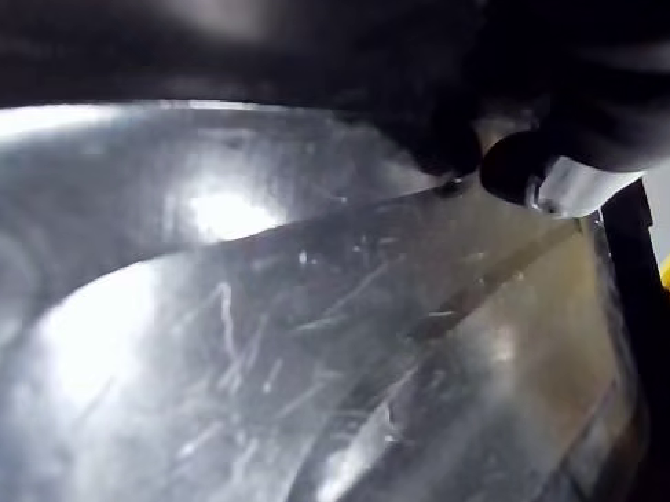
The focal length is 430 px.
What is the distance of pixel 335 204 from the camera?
0.084 meters

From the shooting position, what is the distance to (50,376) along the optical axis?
0.059 meters

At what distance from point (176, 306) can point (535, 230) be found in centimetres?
10.0

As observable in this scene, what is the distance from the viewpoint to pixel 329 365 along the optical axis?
0.081 metres

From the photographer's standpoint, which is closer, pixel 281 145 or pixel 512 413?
pixel 281 145

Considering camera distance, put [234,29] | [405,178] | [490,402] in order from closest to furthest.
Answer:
[234,29] < [405,178] < [490,402]

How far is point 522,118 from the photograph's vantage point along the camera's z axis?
8.7 cm

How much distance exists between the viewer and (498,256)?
11.0 centimetres

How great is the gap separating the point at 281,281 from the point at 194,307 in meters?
0.015

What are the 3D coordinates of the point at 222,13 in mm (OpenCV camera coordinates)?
(-15, -32, 60)

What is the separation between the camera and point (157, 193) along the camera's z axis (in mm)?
67

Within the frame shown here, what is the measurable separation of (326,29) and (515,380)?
10.7 cm

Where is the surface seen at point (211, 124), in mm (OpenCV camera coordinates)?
(-19, -20, 70)

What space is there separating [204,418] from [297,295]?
0.97 inches

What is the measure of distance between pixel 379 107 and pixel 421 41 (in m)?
0.015

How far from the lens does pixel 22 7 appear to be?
0.050m

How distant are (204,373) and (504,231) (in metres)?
0.082

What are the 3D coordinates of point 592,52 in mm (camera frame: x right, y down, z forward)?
(39, -30, 61)

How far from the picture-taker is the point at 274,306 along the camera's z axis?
0.077 meters

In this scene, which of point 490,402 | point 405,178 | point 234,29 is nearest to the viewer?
point 234,29

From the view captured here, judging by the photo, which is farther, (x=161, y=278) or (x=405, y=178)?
(x=405, y=178)

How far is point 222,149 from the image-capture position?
0.234ft

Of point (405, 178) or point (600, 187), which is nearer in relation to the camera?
point (600, 187)
